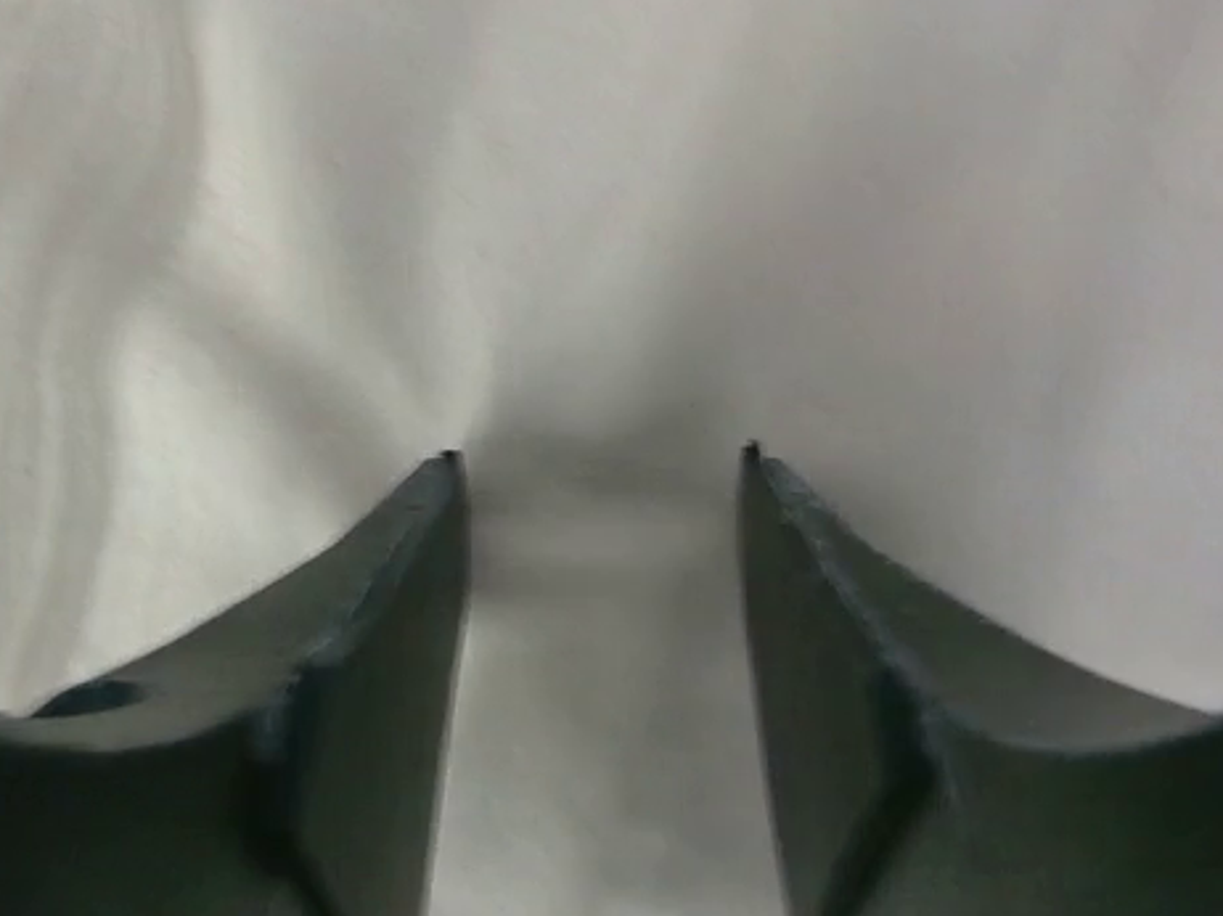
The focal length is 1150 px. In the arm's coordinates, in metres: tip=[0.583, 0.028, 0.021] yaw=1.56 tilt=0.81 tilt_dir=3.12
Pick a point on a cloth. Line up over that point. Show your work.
Cloth: pixel (530, 136)
Where the gripper would land: (601, 473)
Error right in the picture ≈ -0.009 m
Error up in the picture ≈ 0.045 m
Picture right, in the arm's axes = (cos(yaw), sin(yaw)) = (cos(1.56), sin(1.56)) = (0.011, 1.000)
Picture up, in the arm's axes = (-sin(yaw), cos(yaw)) = (-1.000, 0.011)
Move = error right * picture right + error up * picture up = -0.009 * (0.011, 1.000) + 0.045 * (-1.000, 0.011) = (-0.045, -0.009) m
New position = tip + move = (0.583, 0.028) + (-0.045, -0.009) = (0.538, 0.019) m
Length of the move = sqrt((-0.045)^2 + (-0.009)^2) = 0.046 m
Lined up already (within 0.02 m)? 0.046 >= 0.02, so no
